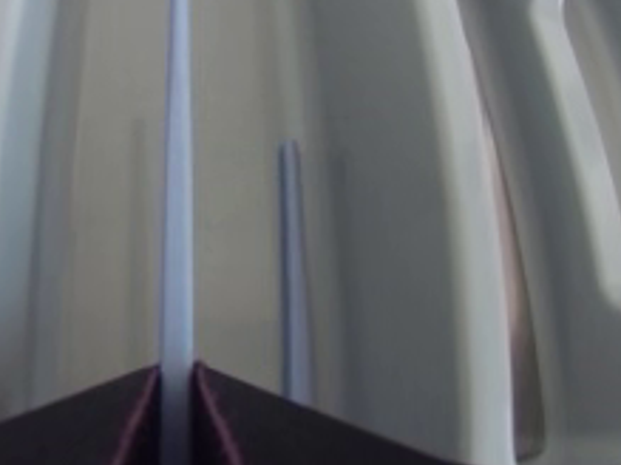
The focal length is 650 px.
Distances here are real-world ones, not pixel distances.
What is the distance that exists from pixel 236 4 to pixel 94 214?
0.074 m

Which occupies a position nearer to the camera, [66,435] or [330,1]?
[66,435]

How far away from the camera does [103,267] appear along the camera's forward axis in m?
0.135

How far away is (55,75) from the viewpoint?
139 mm

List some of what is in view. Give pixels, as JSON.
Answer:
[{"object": "thin blue utensil", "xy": [171, 160]}]

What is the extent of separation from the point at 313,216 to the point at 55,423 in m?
0.096

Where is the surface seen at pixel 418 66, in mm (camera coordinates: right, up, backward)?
(22, 32, -123)

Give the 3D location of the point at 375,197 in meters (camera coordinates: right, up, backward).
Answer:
(0.014, 0.007, -0.135)

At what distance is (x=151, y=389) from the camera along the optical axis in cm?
8.4

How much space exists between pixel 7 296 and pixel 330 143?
8.9cm

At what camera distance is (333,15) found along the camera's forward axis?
6.19 inches

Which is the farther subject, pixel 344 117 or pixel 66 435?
pixel 344 117

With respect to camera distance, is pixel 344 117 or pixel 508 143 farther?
pixel 508 143

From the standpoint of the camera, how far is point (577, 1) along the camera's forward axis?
22.9 centimetres

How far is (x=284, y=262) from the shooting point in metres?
0.149

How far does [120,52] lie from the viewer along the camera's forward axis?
0.154 meters

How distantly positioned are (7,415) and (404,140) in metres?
0.088

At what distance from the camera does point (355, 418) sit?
5.16 inches
